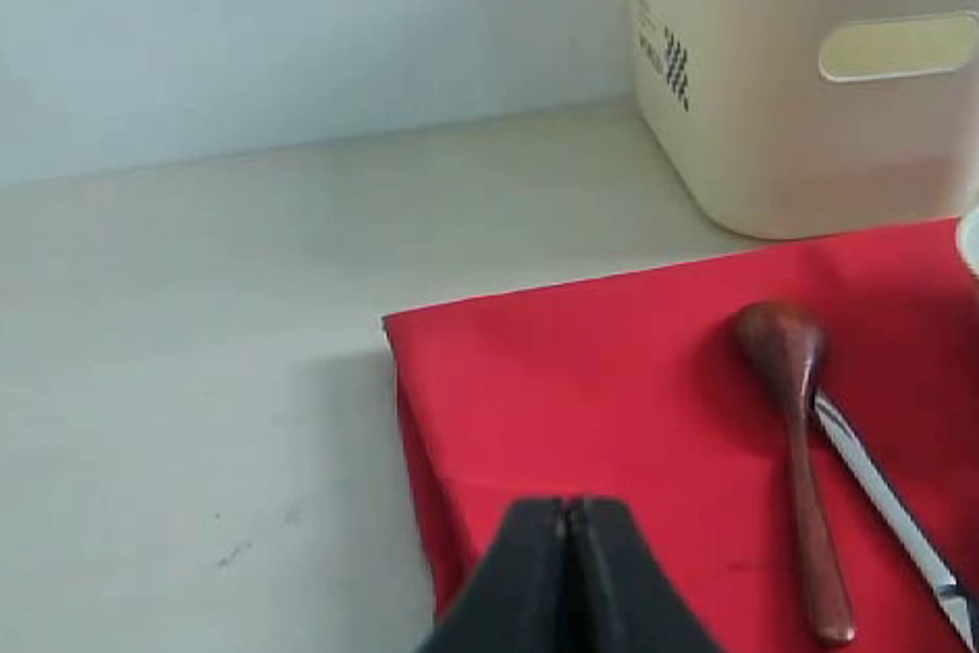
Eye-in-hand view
- To get the red cloth at column 612, row 385 to the white basket at column 824, row 69, which way does it have to go in the frame: down or up?
A) down
B) up
- B
- hey, in this photo is the red cloth at column 612, row 385 on the left or right side of the white basket at column 824, row 69?
A) right
B) left
- B
- In this photo, which way must the spoon at column 782, row 340 travel vertically to reach the white basket at column 824, row 69: up or down?
A) up
B) down
- A
- With the red cloth at column 612, row 385 as the goal, is the required motion of the spoon at column 782, row 340 to the left or to the right in the image?
A) right
B) left
- B
